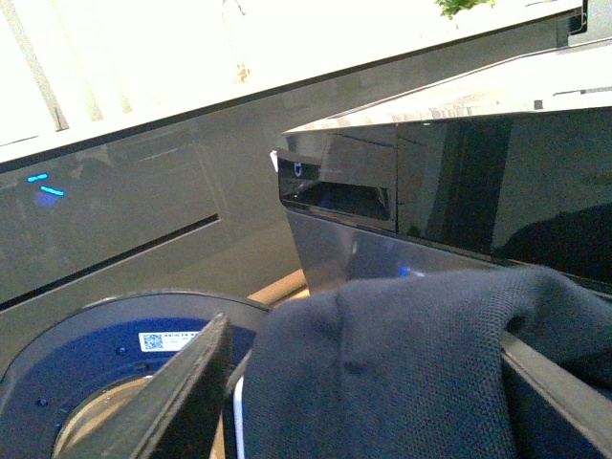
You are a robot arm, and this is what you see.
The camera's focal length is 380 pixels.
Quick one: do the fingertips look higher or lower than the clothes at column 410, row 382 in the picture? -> higher
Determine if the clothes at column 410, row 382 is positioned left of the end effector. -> nope
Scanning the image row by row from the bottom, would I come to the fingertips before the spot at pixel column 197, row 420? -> nope
